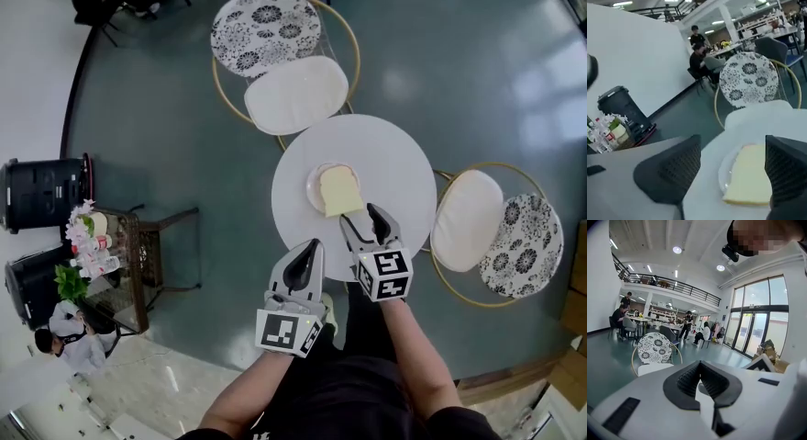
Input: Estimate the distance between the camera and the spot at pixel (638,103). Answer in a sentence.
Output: I'd say 2.70 m.
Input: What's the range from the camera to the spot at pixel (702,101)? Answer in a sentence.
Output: Its depth is about 2.43 m.
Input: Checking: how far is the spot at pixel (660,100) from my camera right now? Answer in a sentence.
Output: It's 3.08 m away.
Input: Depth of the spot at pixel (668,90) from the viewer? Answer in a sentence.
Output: The spot at pixel (668,90) sits about 3.22 m away.
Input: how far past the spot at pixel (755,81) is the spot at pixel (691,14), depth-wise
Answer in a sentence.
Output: I'd say 3.39 m.
